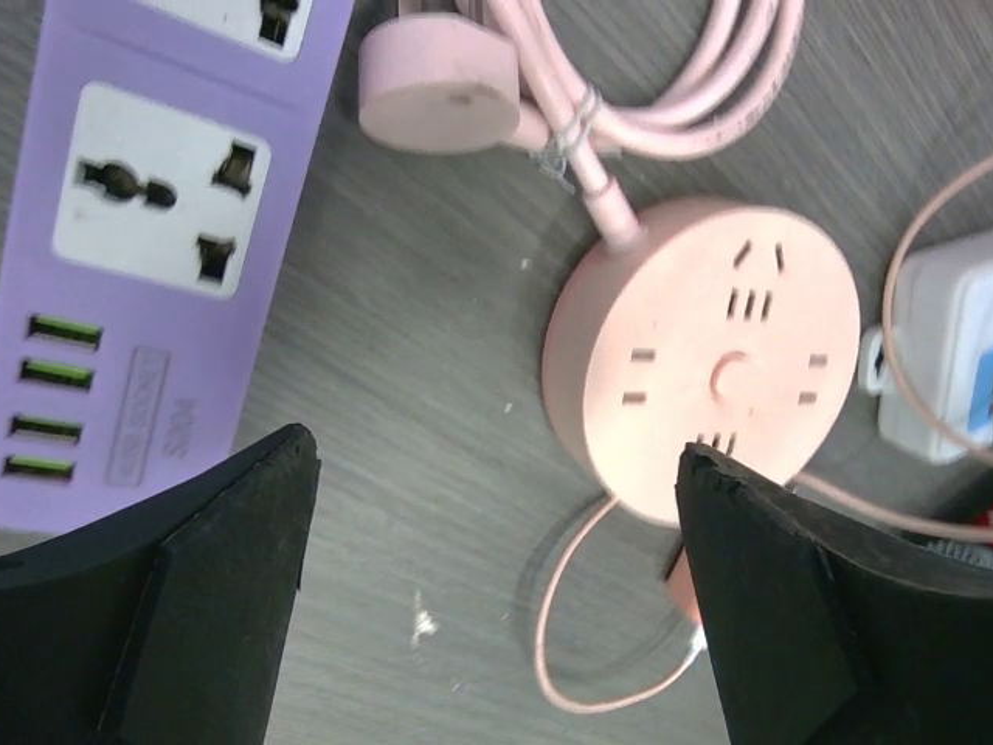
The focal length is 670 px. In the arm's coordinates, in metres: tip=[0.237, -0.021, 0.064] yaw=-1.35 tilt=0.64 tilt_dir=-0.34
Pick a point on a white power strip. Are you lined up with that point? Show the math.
White power strip: at (975, 280)
Spot straight below the gripper: (430, 376)
Gap right in the image ≈ 0.182 m
Gap up in the image ≈ 0.023 m
Image right, in the arm's axes = (cos(yaw), sin(yaw)) = (cos(-1.35), sin(-1.35)) = (0.219, -0.976)
Image up, in the arm's axes = (-sin(yaw), cos(yaw)) = (0.976, 0.219)
Move = gap right × image right + gap up × image up = 0.182 × (0.219, -0.976) + 0.023 × (0.976, 0.219) = (0.062, -0.173) m
Target = tip + move = (0.237, -0.021) + (0.062, -0.173) = (0.299, -0.194) m
Distance to move = √(0.062² + (-0.173)²) = 0.184 m
Lined up (within 0.02 m)? 0.184 ≥ 0.02, so no
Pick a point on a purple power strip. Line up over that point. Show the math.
Purple power strip: at (157, 407)
Spot straight below the gripper: (430, 376)
Gap right in the image ≈ -0.068 m
Gap up in the image ≈ 0.012 m, after correcting for the viewing angle (in raw pixels, the point is below the landing spot)
Image right, in the arm's axes = (cos(yaw), sin(yaw)) = (cos(-1.35), sin(-1.35)) = (0.219, -0.976)
Image up, in the arm's axes = (-sin(yaw), cos(yaw)) = (0.976, 0.219)
Move = gap right × image right + gap up × image up = -0.068 × (0.219, -0.976) + 0.012 × (0.976, 0.219) = (-0.003, 0.069) m
Target = tip + move = (0.237, -0.021) + (-0.003, 0.069) = (0.234, 0.048) m
Distance to move = √((-0.003)² + 0.069²) = 0.069 m
Lined up already (within 0.02 m)? 0.069 ≥ 0.02, so no
